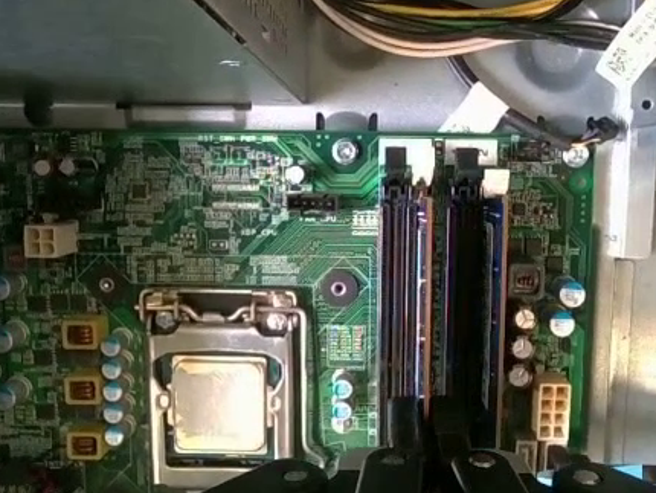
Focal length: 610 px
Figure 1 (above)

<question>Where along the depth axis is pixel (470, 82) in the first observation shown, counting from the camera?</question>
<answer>18.6 cm, roughly.</answer>
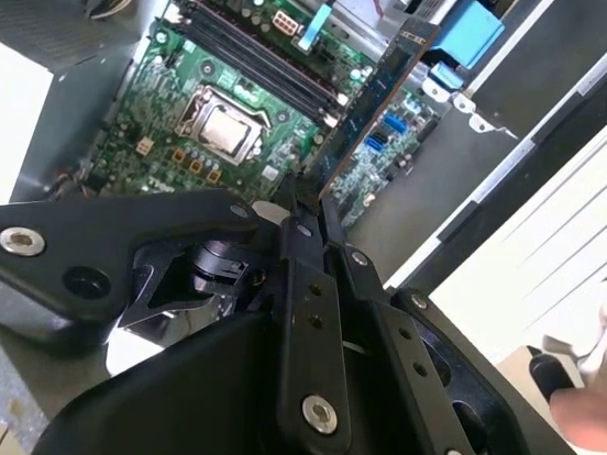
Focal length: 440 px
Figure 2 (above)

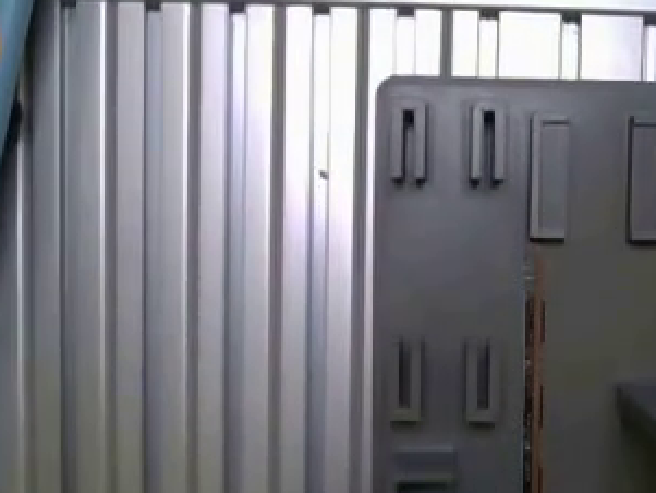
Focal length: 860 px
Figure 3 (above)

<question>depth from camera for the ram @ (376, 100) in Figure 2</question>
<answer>Its depth is about 14.6 cm.</answer>
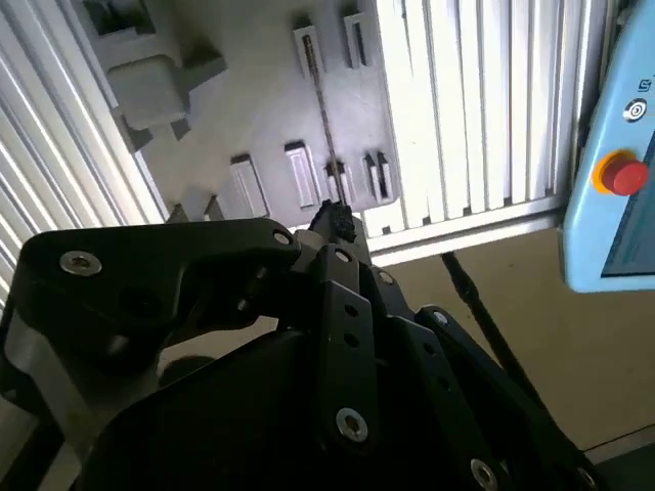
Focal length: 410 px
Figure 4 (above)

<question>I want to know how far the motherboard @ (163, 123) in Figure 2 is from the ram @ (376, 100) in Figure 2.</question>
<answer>Around 29.1 cm, point to point.</answer>
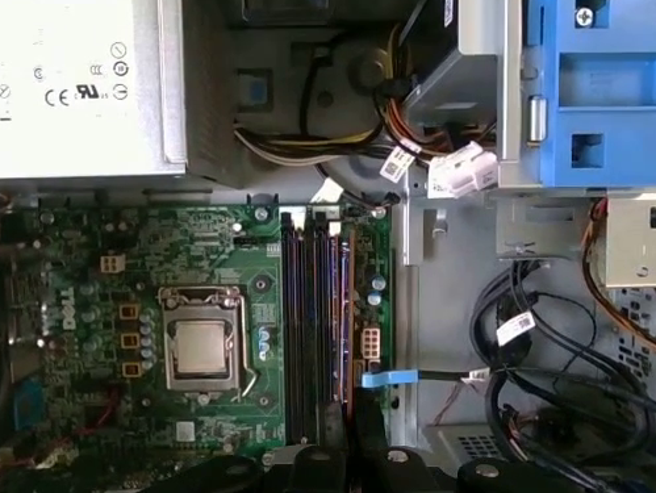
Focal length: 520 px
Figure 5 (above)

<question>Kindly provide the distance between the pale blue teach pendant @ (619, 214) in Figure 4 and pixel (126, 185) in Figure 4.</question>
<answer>My estimate is 43.8 cm.</answer>
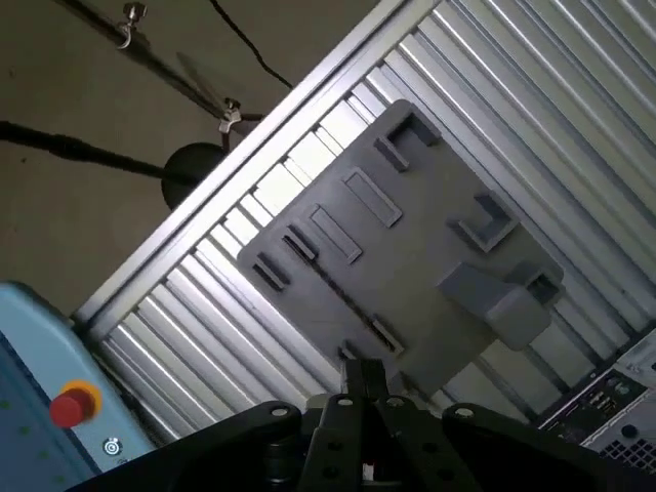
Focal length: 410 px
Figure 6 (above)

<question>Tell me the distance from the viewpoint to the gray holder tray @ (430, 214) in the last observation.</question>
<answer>It's about 35.3 cm away.</answer>
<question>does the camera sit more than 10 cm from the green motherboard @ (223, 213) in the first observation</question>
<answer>yep</answer>
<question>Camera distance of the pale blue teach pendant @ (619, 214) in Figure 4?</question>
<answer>Estimated at 35.5 cm.</answer>
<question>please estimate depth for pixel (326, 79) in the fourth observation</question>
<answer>I'd say 31.6 cm.</answer>
